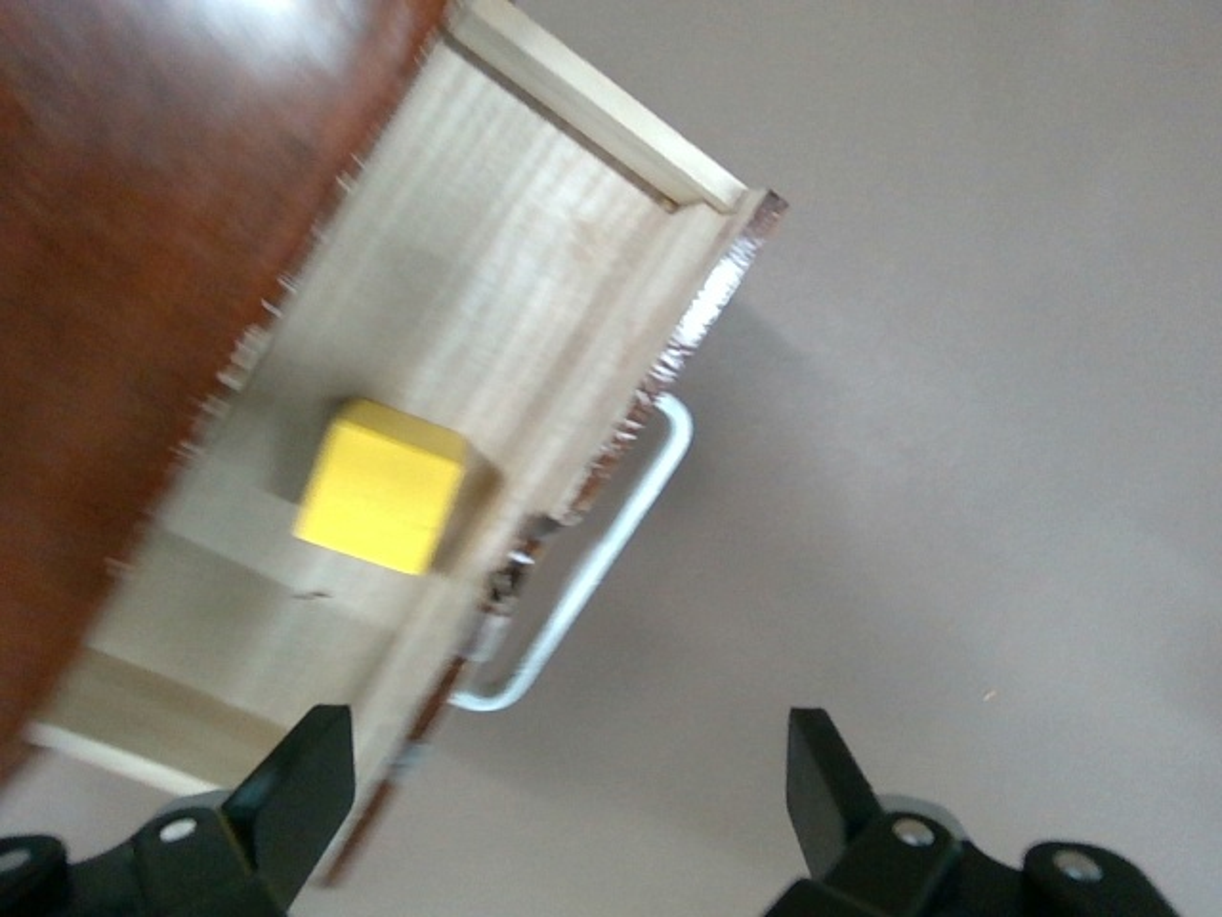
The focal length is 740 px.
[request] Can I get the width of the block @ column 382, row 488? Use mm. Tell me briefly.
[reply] Edge to edge, the block @ column 382, row 488 spans 53 mm.
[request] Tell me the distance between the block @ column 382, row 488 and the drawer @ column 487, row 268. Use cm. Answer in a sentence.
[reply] The distance of the block @ column 382, row 488 from the drawer @ column 487, row 268 is about 10.2 cm.
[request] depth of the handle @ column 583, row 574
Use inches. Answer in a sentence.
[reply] Seen from the camera, the handle @ column 583, row 574 lies at a depth of 12.5 in.
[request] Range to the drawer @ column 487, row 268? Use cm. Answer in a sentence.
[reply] The drawer @ column 487, row 268 lies at roughly 31.0 cm from the camera.
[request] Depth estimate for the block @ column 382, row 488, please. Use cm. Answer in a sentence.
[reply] In this image, the depth of the block @ column 382, row 488 is roughly 27.7 cm.
